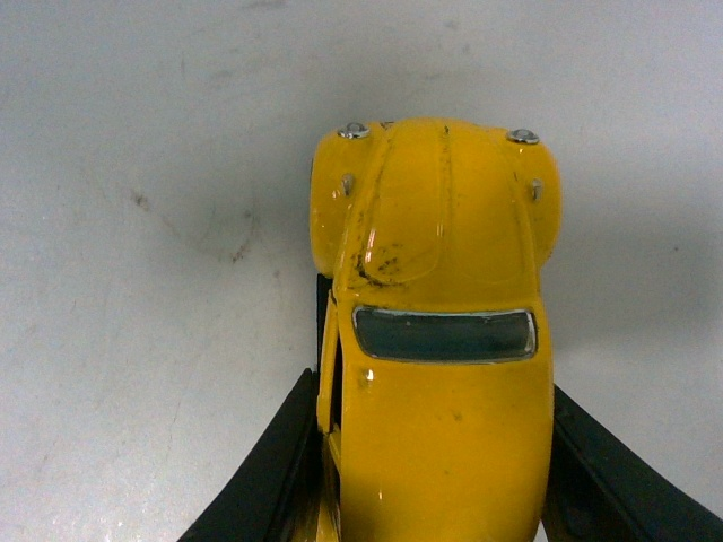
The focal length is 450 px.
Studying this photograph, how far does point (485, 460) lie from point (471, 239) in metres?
0.035

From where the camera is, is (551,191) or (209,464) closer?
(551,191)

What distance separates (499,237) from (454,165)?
1.5 centimetres

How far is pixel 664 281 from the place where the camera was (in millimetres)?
113

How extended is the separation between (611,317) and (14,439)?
144 mm

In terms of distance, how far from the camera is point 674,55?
4.34 inches

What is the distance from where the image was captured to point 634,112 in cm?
11.1

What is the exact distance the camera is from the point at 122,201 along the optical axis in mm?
99

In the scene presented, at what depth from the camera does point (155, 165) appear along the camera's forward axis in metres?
0.100

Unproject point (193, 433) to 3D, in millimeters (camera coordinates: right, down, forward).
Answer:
(-39, 36, 104)

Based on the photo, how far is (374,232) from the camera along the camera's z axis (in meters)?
0.075

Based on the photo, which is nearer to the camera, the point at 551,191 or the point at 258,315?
the point at 551,191

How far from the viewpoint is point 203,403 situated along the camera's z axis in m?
0.104

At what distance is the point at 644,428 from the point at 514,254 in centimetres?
7.4

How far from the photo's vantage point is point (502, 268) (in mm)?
76

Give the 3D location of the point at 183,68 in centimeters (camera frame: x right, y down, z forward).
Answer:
(-4.0, -4.6, 9.9)

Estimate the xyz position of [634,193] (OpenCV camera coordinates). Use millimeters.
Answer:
(68, -21, 112)

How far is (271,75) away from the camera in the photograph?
0.102m

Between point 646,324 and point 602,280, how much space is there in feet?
0.054

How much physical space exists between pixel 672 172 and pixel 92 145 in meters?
0.138
